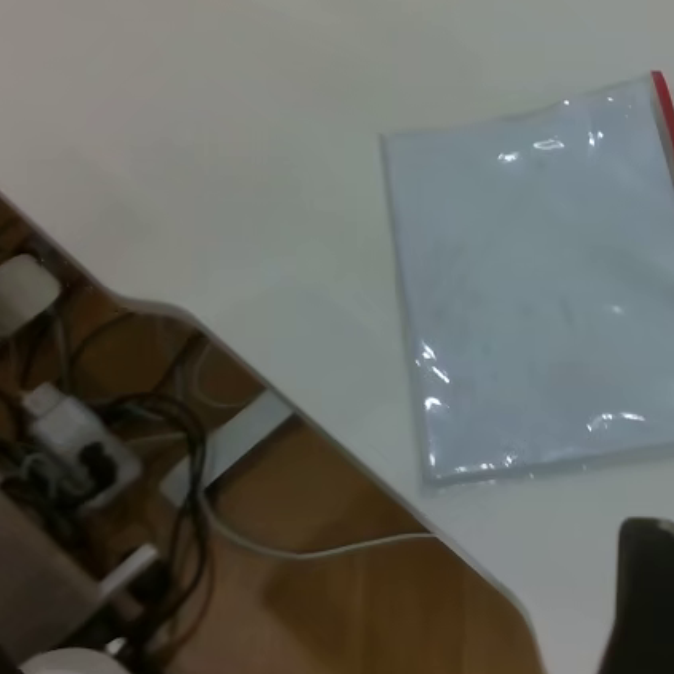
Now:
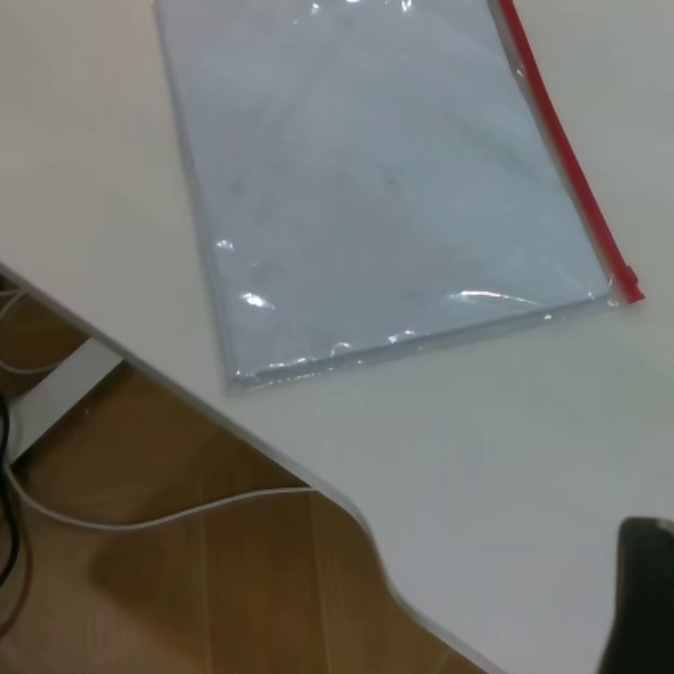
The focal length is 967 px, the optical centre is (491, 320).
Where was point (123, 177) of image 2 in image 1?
[349, 296]
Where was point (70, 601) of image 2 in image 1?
[244, 618]
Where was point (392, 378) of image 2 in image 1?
[559, 491]
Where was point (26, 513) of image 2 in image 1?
[213, 535]
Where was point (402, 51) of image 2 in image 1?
[584, 193]
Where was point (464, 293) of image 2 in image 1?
[625, 420]
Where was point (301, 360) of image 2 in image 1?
[484, 468]
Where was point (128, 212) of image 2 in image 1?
[351, 327]
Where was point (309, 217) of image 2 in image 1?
[497, 340]
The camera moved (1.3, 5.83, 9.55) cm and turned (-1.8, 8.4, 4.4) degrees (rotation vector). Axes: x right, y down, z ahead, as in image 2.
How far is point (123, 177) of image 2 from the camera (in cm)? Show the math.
In image 1: (349, 296)
Lens distortion: small
With the camera's turn undone = (349, 296) rotated by (1.8, -8.4, -4.4) degrees = (197, 281)
Disparity in y = 281 - 177 = 104 px
Pixels from centre = 281 - 320 = -39 px
Depth = (focal length * move down - pixels from centre * move ahead) / disparity = (967 * 5.83 - (-39) * 9.55) / 104 = (5637.61 - (-372.45)) / 104 = 6010.06 / 104 = 57.8 cm
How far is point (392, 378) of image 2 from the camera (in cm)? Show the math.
In image 1: (559, 491)
Lens distortion: small
With the camera's turn undone = (559, 491) rotated by (1.8, -8.4, -4.4) degrees = (429, 459)
Disparity in y = 459 - 378 = 81 px
Pixels from centre = 459 - 320 = 139 px
Depth = (focal length * move down - pixels from centre * move ahead) / disparity = (967 * 5.83 - 139 * 9.55) / 81 = (5637.61 - 1327.45) / 81 = 4310.16 / 81 = 53.2 cm
